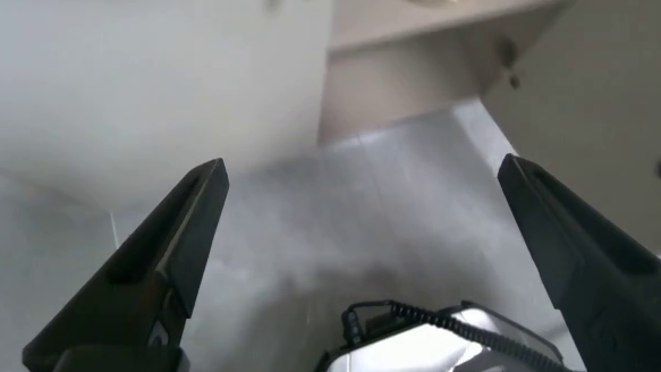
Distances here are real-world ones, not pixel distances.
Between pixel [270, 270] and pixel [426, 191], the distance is 38.3 centimetres.
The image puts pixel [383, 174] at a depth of 82.6 centimetres.
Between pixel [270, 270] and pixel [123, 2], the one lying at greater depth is pixel [270, 270].
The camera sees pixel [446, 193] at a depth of 83.5 centimetres.
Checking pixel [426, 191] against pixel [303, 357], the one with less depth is pixel [303, 357].
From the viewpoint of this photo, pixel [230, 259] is 74.0 centimetres away.
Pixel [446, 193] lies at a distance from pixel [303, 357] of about 46.4 centimetres.
